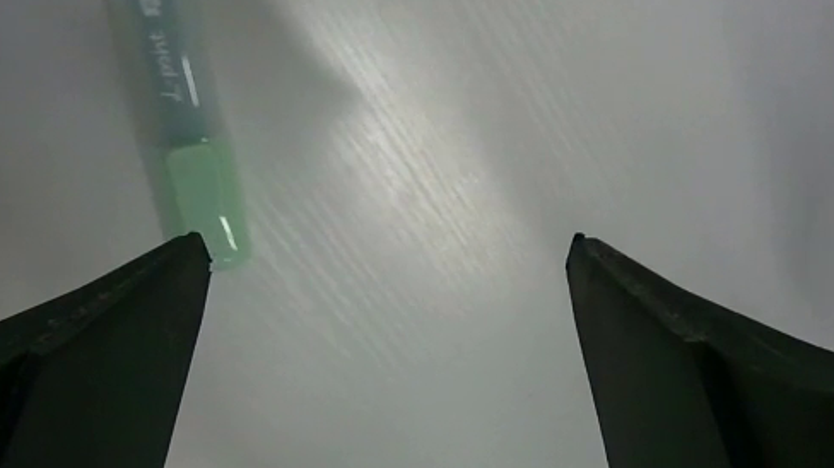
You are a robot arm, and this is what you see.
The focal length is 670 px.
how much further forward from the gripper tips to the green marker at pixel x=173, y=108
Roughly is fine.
0.07 m

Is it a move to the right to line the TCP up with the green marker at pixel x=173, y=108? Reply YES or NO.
NO

